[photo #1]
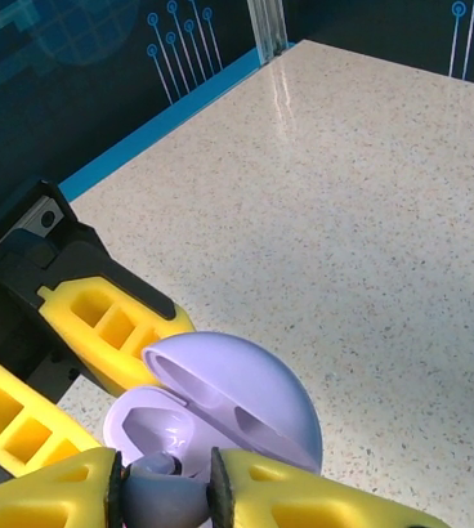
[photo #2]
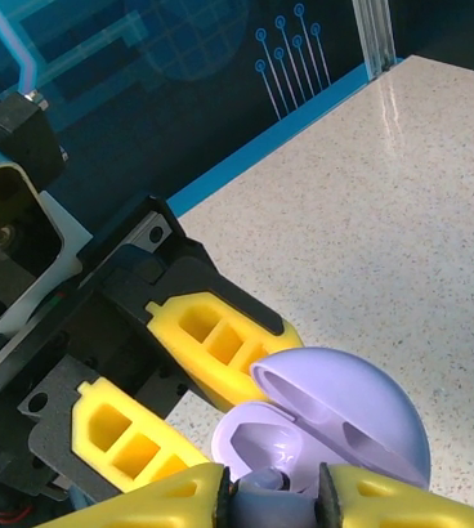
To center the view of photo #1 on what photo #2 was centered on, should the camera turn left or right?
left
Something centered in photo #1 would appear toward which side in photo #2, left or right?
right
